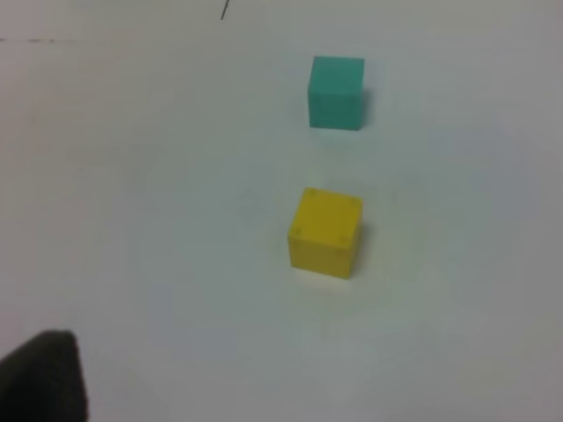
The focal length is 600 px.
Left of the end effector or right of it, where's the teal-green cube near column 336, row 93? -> right
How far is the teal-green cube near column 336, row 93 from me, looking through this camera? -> 45.9 centimetres
